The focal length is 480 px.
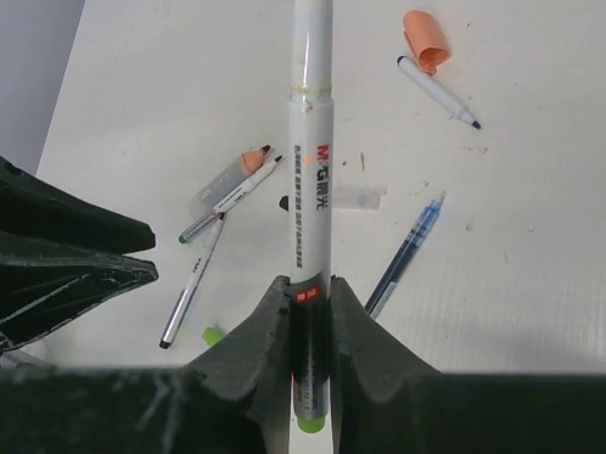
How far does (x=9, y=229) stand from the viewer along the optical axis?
246 mm

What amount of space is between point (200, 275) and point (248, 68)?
20.5 cm

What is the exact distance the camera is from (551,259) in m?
0.25

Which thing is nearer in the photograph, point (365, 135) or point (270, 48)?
point (365, 135)

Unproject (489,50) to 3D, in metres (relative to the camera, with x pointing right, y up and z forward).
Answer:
(0.122, 0.116, 0.306)

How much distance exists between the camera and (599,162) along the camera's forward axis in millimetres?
249

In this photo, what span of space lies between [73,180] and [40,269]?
1.532 feet

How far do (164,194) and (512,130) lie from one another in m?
0.35

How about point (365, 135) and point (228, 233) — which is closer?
point (365, 135)

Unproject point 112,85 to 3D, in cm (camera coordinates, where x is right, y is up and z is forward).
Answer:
(-25.8, 19.1, 64.7)

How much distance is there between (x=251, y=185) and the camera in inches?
16.21

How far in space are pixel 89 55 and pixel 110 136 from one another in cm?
19.5

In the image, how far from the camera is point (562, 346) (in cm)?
23.9

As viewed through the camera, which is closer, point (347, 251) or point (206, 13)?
point (347, 251)

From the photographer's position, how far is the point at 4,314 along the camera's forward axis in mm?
232

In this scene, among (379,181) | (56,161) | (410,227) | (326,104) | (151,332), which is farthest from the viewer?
(56,161)

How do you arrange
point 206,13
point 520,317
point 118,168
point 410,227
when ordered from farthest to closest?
point 118,168 > point 206,13 > point 410,227 > point 520,317

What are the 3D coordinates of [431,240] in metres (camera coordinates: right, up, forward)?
(0.082, -0.009, 0.300)

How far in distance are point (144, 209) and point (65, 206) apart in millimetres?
273

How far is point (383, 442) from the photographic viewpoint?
1.91 inches

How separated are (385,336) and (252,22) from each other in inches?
17.80

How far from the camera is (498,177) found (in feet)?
0.93

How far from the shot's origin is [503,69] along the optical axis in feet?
0.97
